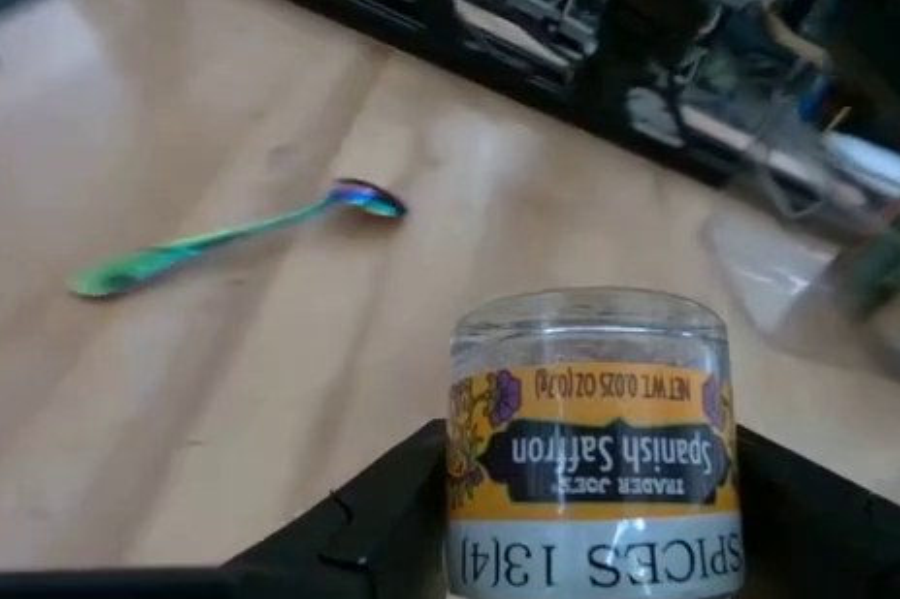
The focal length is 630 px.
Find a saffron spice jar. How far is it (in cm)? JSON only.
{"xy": [592, 466], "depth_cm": 7.3}
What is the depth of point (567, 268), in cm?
38.8
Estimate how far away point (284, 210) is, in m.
0.319
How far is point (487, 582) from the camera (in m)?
0.073
